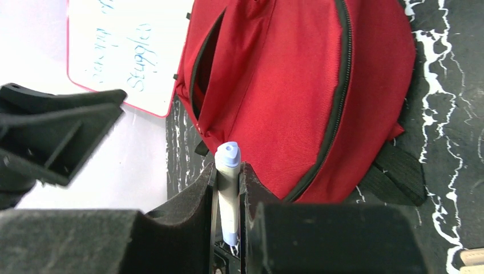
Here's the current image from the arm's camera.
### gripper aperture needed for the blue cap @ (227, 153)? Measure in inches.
0.5 inches

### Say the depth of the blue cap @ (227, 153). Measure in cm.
12.8 centimetres

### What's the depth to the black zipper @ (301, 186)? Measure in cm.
22.2 centimetres

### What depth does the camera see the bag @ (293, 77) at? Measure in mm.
264 millimetres

